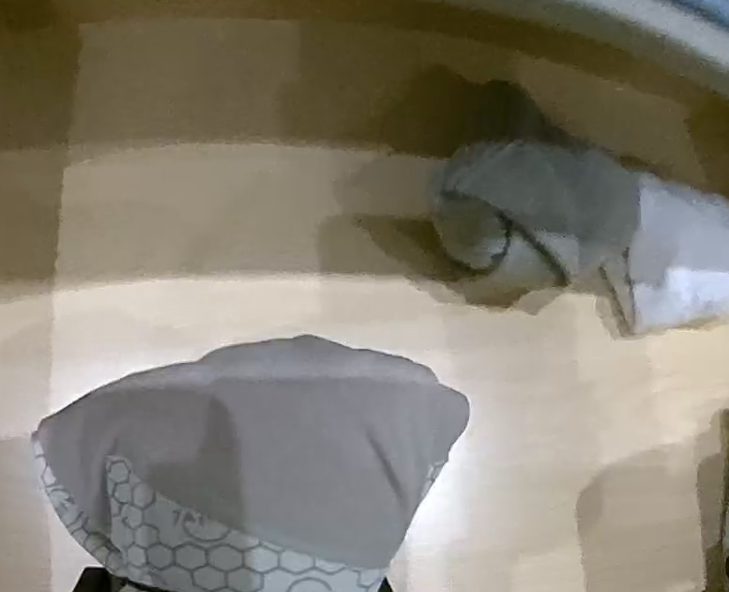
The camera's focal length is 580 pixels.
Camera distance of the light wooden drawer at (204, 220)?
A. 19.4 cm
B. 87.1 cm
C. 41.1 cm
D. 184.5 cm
A.
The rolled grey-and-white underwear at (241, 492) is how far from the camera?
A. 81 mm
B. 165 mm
A.
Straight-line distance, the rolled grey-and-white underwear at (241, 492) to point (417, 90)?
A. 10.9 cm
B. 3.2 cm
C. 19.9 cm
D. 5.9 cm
C.
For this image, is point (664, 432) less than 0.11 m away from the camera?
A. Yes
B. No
B.
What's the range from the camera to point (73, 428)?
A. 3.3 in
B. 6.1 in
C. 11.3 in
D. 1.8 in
A.
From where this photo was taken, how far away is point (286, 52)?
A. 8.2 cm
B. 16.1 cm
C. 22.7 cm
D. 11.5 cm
C.
